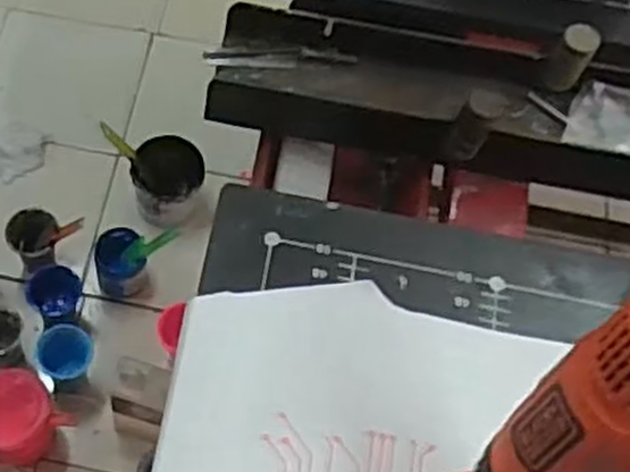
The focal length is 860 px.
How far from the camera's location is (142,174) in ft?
5.06

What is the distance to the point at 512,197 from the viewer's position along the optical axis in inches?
27.52

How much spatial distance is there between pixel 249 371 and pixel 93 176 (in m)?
1.17

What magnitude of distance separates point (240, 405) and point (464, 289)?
0.18 m

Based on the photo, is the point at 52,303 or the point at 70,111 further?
the point at 70,111

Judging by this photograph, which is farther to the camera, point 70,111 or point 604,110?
point 70,111

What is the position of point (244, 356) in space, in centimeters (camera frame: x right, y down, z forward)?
(-4.7, 8.1, 56.9)

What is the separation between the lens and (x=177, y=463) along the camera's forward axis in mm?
524

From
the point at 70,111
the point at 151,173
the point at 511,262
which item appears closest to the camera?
the point at 511,262

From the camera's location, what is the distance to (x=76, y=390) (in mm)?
1438

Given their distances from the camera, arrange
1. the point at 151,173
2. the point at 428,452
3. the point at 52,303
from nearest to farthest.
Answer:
the point at 428,452, the point at 52,303, the point at 151,173

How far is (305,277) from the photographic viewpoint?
0.62m

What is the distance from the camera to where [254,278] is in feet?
1.99

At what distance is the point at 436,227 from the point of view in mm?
668

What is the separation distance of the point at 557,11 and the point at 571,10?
0.01 m

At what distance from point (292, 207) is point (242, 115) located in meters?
0.10

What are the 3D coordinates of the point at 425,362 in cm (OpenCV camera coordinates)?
(7.2, 8.6, 59.6)

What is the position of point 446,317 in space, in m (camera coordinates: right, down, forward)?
(0.088, 0.058, 0.620)

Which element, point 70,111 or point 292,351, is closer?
point 292,351

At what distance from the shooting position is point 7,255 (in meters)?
1.51

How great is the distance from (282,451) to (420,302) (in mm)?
149

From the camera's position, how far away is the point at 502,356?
605 mm

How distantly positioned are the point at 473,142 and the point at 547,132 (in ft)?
0.28
